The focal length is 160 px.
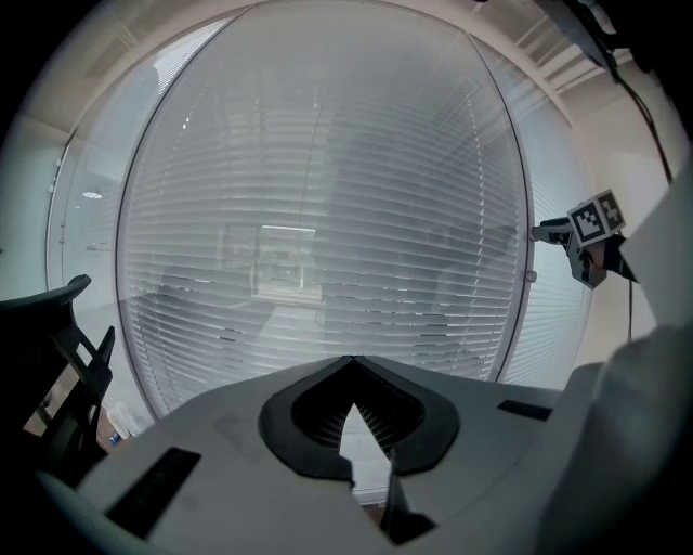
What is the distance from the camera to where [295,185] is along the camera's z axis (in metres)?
0.241

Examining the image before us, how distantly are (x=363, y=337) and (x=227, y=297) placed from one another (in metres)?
0.249

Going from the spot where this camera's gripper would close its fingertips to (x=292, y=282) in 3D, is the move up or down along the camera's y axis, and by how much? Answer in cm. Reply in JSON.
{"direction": "up", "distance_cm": 4.5}

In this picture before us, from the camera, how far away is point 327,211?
25.1 centimetres

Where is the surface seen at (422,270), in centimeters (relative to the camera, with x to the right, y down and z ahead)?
(13.2, -1.2, 27.8)

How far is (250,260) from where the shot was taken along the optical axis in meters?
0.245

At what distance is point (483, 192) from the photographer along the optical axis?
0.289 m

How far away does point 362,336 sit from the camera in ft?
0.911

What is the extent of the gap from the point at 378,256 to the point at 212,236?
29.0 cm

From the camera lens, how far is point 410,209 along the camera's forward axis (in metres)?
0.265

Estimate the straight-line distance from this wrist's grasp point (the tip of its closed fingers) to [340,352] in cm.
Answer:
18.7

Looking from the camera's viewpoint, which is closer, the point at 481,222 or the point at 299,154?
the point at 299,154

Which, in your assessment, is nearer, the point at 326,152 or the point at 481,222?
the point at 326,152

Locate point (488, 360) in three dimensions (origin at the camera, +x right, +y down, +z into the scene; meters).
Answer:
(0.371, 0.221, 0.327)

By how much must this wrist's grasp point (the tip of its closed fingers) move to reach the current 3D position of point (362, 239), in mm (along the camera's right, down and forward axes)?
(14, -116, 151)

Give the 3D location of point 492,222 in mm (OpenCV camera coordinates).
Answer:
(334, -127, 300)

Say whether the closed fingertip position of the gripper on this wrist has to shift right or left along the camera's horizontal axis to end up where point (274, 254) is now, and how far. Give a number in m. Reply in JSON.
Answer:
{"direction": "left", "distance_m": 0.128}

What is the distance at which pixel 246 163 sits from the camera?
22.5cm

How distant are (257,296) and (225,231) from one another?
0.125 m

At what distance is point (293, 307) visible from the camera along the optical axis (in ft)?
0.854

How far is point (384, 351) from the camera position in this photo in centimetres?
28.6

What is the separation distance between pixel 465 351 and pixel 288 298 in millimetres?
394

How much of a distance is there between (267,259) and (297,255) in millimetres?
49

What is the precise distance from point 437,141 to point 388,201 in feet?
0.640
